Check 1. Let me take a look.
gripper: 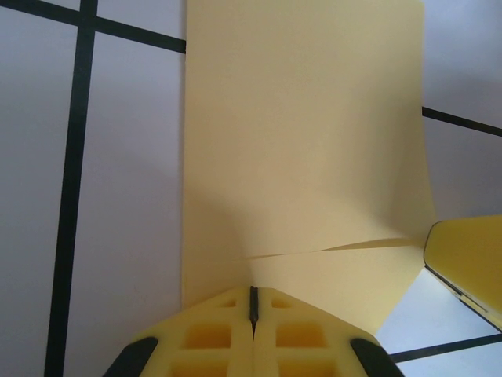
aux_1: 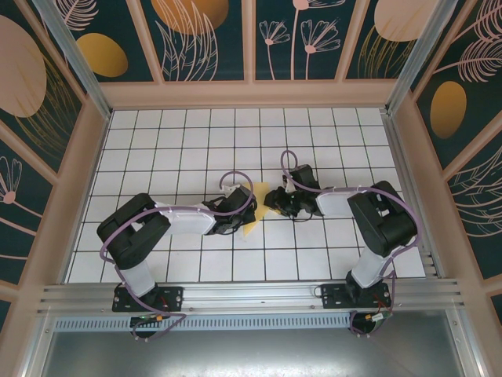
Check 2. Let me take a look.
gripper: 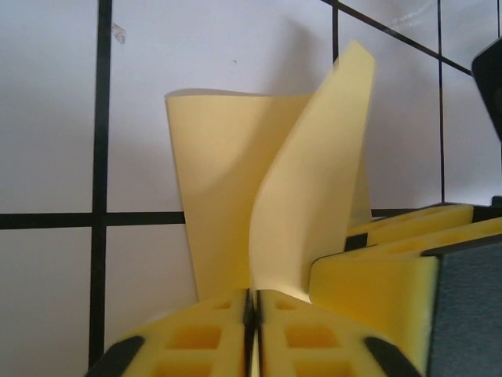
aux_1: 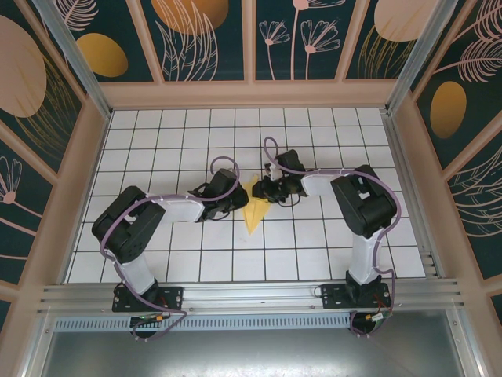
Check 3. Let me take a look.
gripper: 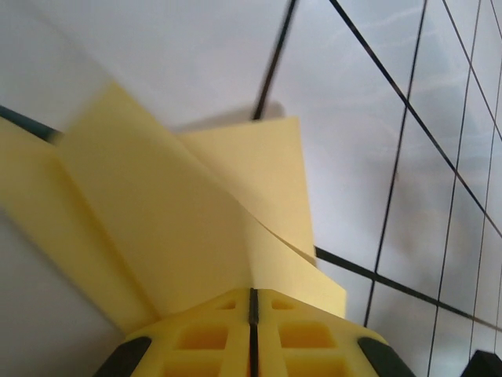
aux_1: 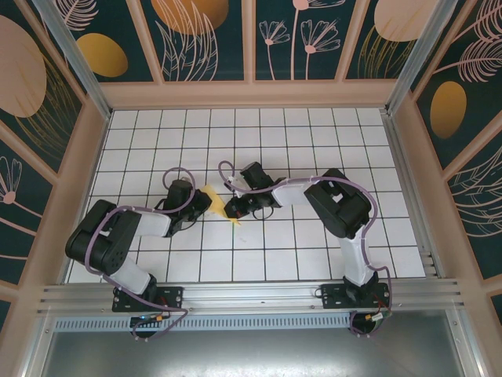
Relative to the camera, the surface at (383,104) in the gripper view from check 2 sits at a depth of 166 mm.
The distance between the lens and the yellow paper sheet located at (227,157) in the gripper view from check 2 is 113 mm.
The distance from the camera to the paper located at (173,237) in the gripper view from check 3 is 81 mm.
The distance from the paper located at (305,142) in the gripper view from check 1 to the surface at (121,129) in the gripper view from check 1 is 58 mm.
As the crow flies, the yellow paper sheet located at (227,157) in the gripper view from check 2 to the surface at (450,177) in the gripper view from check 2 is 168 mm.
